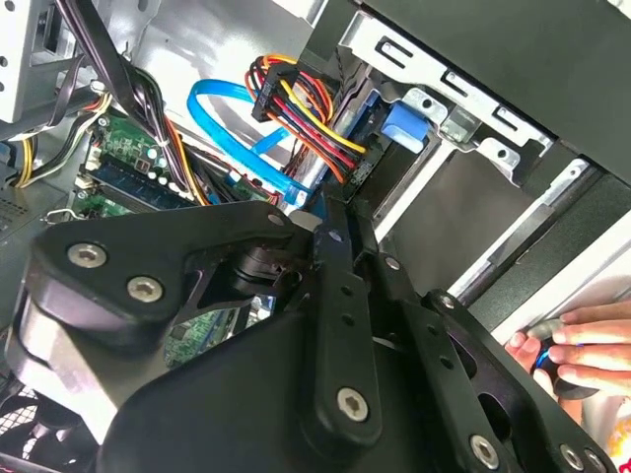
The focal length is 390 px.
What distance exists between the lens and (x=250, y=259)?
10.7 cm

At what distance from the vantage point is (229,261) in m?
0.106

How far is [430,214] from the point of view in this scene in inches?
10.85

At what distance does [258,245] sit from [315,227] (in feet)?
0.071

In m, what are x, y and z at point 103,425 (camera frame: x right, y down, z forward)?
(-0.033, 0.030, 0.061)

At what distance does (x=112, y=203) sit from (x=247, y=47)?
0.174 m

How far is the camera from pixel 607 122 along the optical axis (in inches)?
5.01

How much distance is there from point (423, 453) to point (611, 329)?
357 millimetres

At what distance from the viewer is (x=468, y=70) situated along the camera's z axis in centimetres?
12.3

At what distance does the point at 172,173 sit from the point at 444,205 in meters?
0.183

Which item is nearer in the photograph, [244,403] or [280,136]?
[244,403]

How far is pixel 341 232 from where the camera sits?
0.401 feet

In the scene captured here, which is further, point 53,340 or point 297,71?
point 297,71

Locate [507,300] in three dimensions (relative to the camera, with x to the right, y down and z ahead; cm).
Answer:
(8.2, 2.8, 16.4)

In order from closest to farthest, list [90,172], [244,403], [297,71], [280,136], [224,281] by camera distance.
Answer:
[244,403] → [224,281] → [297,71] → [280,136] → [90,172]

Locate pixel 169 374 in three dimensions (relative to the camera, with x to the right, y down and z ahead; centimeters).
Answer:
(-2.3, 2.2, 6.2)

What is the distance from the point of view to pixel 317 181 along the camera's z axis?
16.9 cm

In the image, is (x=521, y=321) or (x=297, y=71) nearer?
(x=297, y=71)

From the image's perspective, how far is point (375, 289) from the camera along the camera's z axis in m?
0.118

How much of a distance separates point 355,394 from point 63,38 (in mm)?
319

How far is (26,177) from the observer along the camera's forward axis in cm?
30.6

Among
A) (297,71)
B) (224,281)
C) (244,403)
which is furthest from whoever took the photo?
(297,71)

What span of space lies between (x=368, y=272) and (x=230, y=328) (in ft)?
0.728
